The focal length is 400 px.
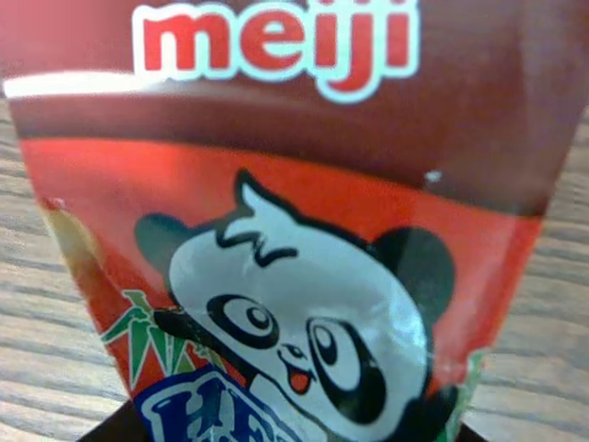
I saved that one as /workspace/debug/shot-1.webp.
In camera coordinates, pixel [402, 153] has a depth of 9.3 centimeters.
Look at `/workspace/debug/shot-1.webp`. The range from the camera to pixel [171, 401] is 6.5 centimeters.
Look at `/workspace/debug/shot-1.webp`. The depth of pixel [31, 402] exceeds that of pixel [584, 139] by 3.4 centimeters.
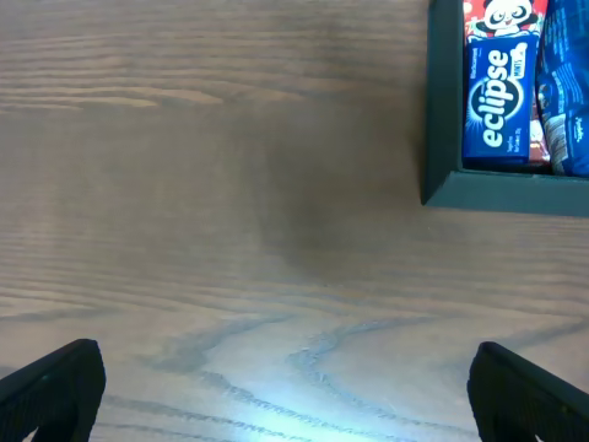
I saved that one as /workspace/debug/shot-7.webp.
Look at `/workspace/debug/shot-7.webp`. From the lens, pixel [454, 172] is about 23.8 centimeters away.
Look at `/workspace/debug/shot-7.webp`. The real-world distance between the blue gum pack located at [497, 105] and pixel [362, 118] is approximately 11.1 centimeters.
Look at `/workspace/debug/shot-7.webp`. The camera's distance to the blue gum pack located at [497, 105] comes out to 24.8 centimeters.
